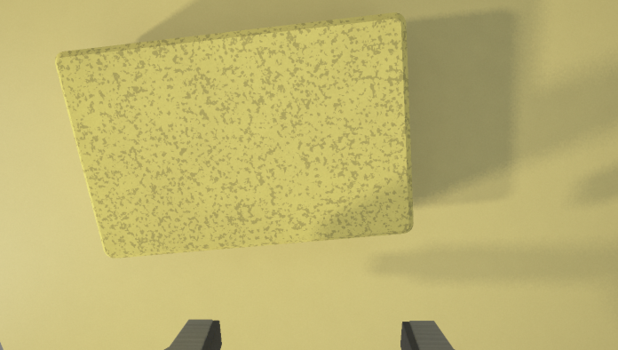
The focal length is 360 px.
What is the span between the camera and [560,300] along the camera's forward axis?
0.525ft

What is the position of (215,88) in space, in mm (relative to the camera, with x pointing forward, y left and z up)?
(110, 29, 27)

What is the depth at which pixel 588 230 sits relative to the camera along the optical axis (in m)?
0.151

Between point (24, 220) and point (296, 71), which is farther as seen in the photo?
point (24, 220)

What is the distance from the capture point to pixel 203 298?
0.162 meters

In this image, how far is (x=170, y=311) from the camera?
16.5 cm

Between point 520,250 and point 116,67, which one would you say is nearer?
point 116,67

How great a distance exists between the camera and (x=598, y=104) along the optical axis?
138 millimetres

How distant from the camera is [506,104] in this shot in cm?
13.8

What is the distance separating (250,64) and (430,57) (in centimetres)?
6.9

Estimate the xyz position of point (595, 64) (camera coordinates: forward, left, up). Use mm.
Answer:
(134, -107, 41)

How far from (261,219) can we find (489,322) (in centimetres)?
11.8

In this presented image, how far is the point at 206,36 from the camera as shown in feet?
0.351

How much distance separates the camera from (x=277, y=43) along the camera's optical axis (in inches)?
4.18

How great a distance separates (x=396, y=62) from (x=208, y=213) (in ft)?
0.255

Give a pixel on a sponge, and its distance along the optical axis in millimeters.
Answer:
(245, 136), 114 millimeters

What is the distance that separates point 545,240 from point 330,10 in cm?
12.9
